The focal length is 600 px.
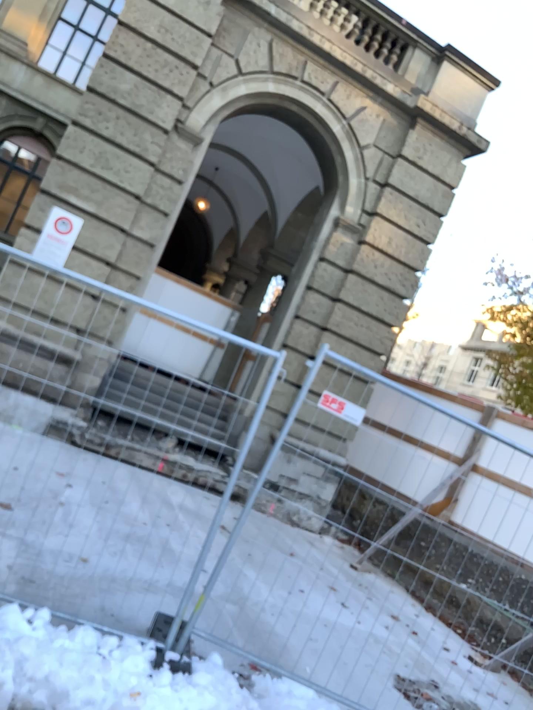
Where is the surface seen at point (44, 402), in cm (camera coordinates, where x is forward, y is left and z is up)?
(335, 124, -31)

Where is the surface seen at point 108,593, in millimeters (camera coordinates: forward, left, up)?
(4137, 1089, -1703)

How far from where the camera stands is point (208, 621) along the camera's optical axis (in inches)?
165

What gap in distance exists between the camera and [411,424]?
3555 mm

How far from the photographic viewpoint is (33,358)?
10.9 ft

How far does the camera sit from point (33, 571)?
13.1 feet

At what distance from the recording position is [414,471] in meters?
3.55

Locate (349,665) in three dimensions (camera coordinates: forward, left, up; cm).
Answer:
(399, -56, -213)

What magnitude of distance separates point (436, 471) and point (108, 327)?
2.07m

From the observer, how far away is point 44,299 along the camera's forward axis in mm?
3303

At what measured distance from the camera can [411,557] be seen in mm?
3525

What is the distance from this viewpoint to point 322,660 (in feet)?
13.7

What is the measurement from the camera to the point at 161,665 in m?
3.28

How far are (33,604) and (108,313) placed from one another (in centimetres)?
196
